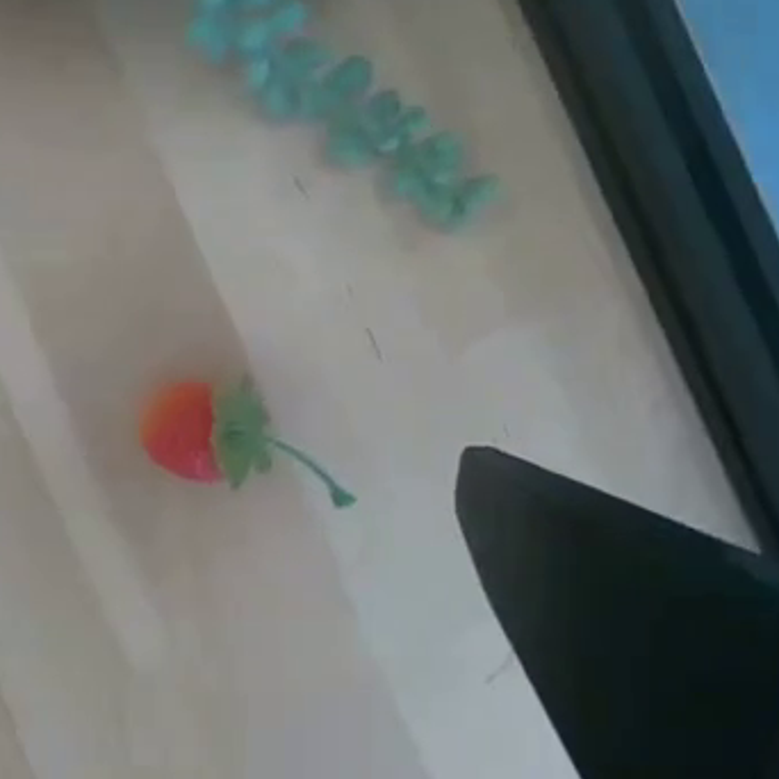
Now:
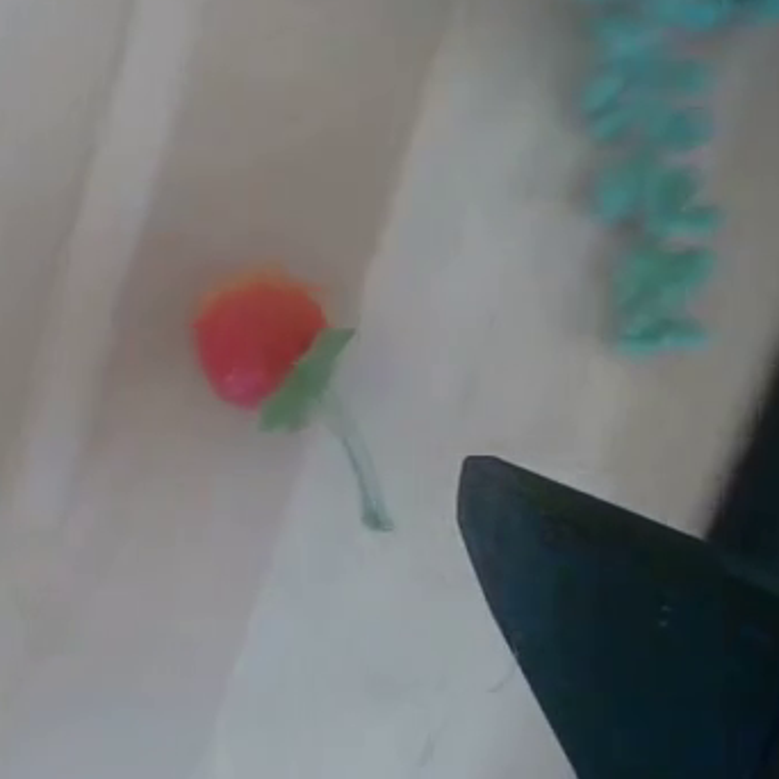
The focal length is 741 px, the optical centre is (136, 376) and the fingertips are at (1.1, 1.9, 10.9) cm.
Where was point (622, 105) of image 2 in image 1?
[301, 90]
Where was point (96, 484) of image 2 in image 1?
[172, 601]
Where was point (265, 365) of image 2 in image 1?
[202, 445]
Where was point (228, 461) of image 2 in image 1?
[242, 523]
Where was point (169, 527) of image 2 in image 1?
[243, 596]
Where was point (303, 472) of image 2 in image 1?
[302, 495]
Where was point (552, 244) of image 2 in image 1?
[336, 209]
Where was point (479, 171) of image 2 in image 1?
[246, 206]
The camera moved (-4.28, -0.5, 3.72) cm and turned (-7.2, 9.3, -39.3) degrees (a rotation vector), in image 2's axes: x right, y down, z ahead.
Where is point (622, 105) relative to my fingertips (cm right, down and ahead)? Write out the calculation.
In image 1: (301, 90)
Lens distortion: small
With the camera's turn undone = (301, 90) rotated by (7.2, -9.3, 39.3) degrees = (365, 133)
Parallax in x = 365 - 622 = -257 px
Pixels from centre = 365 - 136 = 229 px
Depth = (focal length * move right - pixels from centre * move ahead) / parallax = (741 * (-4.28) - 229 * 3.72) / (-257) = (-3171.48 - 851.88) / (-257) = -4023.36 / (-257) = 15.7 cm
Right of the camera: about 10.5 cm
Down from the camera: about -5.8 cm
From the fingertips = (right, down, depth) - fingertips = (10.5, -5.8, 15.7) - (1.1, 1.9, 10.9) = (9.4, -7.7, 4.8) cm
Between the fingers? no
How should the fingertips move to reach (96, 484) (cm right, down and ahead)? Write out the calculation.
In image 1: (172, 601)
Lens distortion: small
With the camera's turn undone = (172, 601) rotated by (7.2, -9.3, 39.3) degrees = (-58, 445)
Parallax in x = -58 - 96 = -154 px
Pixels from centre = -58 - 136 = -194 px
Depth = (focal length * move right - pixels from centre * move ahead) / parallax = (741 * (-4.28) - (-194) * 3.72) / (-154) = (-3171.48 - (-721.68)) / (-154) = -2449.8 / (-154) = 15.9 cm
Right of the camera = (x - centre x) * depth / focal length = (96 - 136) * 15.9 / 741 = -0.9 cm
Down from the camera = (y - centre y) * depth / focal length = (484 - 376) * 15.9 / 741 = 2.3 cm
From the fingertips = (right, down, depth) - fingertips = (-0.9, 2.3, 15.9) - (1.1, 1.9, 10.9) = (-2.0, 0.4, 5.0) cm
Between the fingers? no
